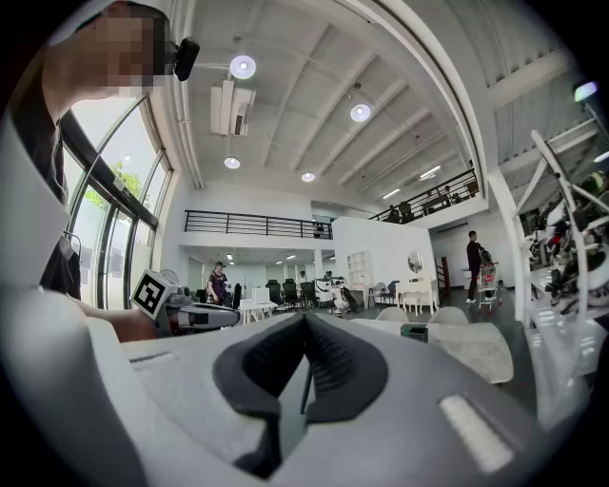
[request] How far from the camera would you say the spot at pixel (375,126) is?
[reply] About 447.2 cm.
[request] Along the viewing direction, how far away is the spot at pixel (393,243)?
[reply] About 407.4 cm.
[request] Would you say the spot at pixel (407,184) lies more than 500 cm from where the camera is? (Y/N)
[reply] Y.
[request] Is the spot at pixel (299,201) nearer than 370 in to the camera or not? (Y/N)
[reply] Y.
